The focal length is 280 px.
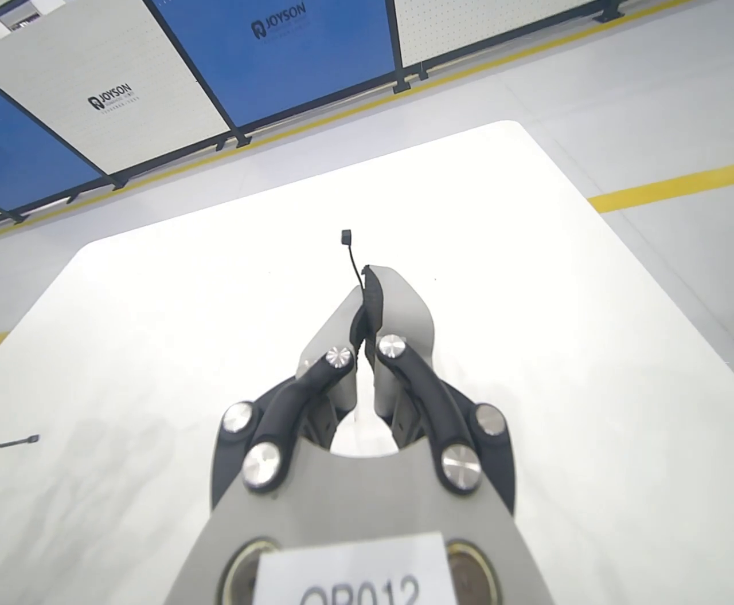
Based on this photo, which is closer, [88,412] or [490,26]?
[88,412]

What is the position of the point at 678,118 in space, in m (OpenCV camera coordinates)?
(1.250, -0.694, 1.055)

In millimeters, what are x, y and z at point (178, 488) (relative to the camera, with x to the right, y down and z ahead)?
(-196, 203, 255)

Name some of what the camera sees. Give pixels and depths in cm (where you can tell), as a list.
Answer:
- black zip tie (350, 258)
- white table (516, 240): 30.6 cm

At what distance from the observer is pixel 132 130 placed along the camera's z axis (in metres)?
2.084

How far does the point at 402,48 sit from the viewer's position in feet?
5.573

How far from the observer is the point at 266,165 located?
1825 mm

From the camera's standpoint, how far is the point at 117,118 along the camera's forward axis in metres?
2.002

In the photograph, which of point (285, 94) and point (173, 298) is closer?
point (173, 298)

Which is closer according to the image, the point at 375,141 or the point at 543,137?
the point at 543,137

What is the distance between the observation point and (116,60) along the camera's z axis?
172.3cm

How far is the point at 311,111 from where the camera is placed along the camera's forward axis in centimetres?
208.6

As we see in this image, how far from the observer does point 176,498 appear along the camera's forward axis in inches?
9.86

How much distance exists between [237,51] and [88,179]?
1892 millimetres

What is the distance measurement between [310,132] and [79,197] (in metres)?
2.437

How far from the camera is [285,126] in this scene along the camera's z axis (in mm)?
2090

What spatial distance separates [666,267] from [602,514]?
0.986m

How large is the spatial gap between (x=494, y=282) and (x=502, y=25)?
2.193 metres
